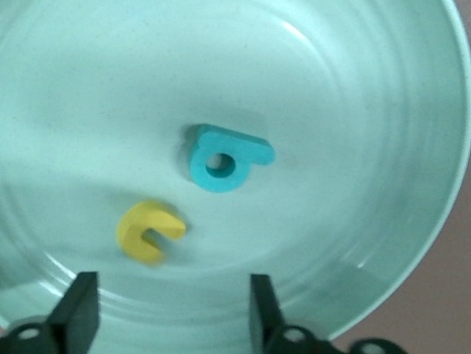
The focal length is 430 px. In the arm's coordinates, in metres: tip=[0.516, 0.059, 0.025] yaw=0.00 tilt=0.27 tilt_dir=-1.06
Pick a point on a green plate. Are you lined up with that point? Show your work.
Green plate: at (69, 40)
Where the gripper would land: (171, 259)
Error right in the picture ~ -0.031 m
Error up in the picture ~ 0.096 m
Picture right, in the arm's axes = (cos(yaw), sin(yaw)) = (cos(0.00), sin(0.00)) = (1.000, 0.000)
Picture up, in the arm's axes = (-sin(yaw), cos(yaw)) = (0.000, 1.000)
Move = error right * picture right + error up * picture up = -0.031 * (1.000, 0.000) + 0.096 * (0.000, 1.000) = (-0.031, 0.096) m
Target = tip + move = (0.516, 0.059) + (-0.031, 0.096) = (0.485, 0.155) m
Length of the move = sqrt((-0.031)**2 + 0.096**2) = 0.101 m
Lined up (within 0.02 m)? 0.101 >= 0.02, so no
